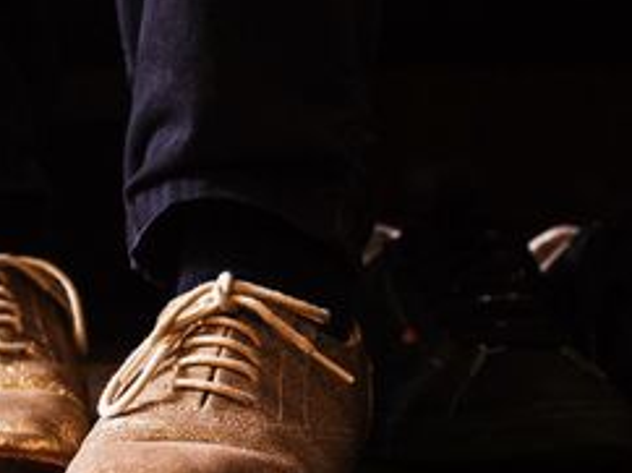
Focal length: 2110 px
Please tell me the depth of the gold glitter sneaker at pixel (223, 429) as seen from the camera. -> Depth: 87.9 cm.
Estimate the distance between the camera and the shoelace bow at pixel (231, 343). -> About 90.6 cm from the camera.
